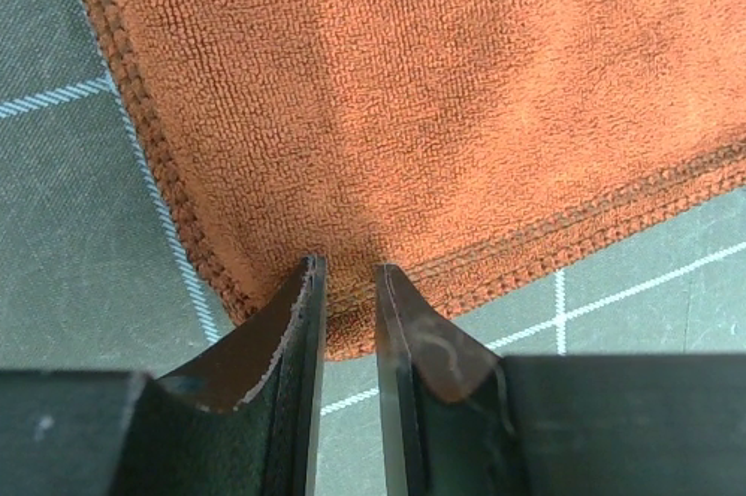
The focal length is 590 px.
- the rust-brown towel at column 458, row 62 left/right of gripper: right
- remaining TCP advance to the rust-brown towel at column 458, row 62: 3.5 centimetres
